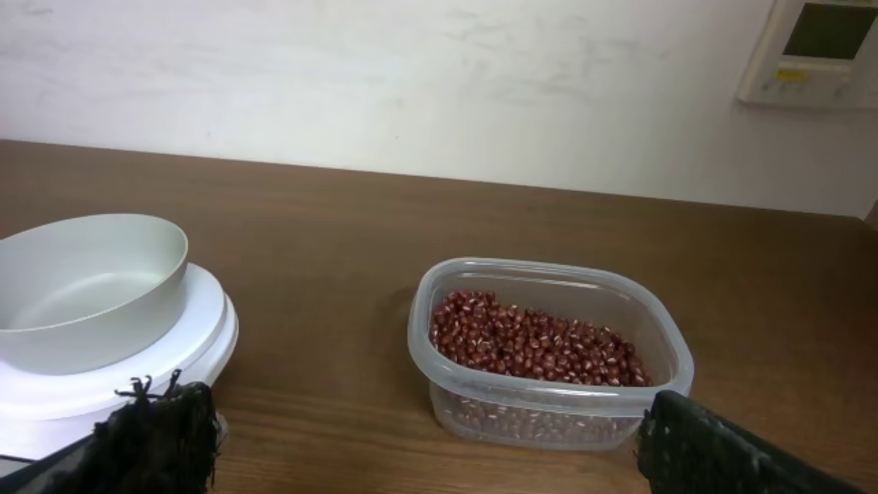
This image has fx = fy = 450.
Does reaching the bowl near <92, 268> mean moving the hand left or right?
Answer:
left
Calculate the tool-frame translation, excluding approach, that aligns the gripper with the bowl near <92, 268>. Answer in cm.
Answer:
left by 24.4 cm and down by 7.3 cm
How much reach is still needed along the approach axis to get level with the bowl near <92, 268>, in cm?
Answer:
about 20.4 cm
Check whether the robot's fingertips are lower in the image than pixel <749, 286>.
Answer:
yes
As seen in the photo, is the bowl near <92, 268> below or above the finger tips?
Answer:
above
